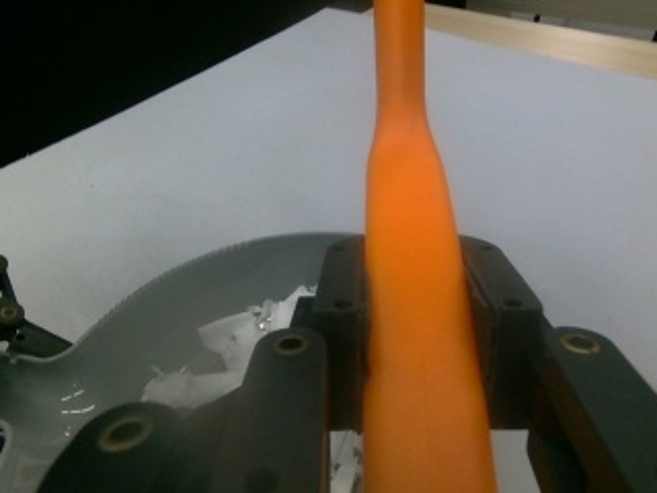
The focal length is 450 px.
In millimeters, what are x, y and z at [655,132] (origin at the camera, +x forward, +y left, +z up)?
(245, -193, 67)

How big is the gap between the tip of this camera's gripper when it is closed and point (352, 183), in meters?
0.170

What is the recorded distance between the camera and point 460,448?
0.226 feet

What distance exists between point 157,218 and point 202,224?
0.117ft

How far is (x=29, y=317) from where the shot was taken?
0.257 metres

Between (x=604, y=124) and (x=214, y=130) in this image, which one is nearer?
(x=604, y=124)

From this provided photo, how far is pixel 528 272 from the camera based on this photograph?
0.199m

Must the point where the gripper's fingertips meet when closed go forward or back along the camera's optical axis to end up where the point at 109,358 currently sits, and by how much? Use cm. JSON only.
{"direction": "forward", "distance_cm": 7.1}

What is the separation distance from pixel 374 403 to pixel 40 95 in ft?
2.273

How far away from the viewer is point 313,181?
0.932 ft

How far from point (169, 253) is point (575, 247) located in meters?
0.219

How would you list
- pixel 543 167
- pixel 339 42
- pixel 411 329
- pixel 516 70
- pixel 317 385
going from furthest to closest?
pixel 339 42
pixel 516 70
pixel 543 167
pixel 411 329
pixel 317 385

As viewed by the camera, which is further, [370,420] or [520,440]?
[520,440]

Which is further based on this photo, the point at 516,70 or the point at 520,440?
the point at 516,70

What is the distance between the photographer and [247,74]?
42.3 centimetres

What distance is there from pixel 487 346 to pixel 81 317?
23.3 centimetres

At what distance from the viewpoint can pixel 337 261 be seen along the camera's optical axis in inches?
3.87

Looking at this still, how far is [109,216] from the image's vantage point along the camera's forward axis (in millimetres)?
308

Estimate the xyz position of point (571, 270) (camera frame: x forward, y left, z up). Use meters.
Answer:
(0.195, -0.112, -0.011)

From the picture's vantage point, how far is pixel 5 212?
13.47 inches

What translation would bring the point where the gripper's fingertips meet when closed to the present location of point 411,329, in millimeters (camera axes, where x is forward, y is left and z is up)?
(-26, 4, -10)

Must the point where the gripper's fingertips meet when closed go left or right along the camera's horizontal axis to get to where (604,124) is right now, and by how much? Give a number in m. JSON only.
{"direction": "right", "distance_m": 0.152}

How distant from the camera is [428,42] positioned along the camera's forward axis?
15.44 inches

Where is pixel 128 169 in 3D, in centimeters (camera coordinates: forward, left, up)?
(34.6, 14.7, 5.7)

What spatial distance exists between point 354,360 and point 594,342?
39mm

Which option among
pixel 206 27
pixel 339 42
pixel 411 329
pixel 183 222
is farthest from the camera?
pixel 206 27
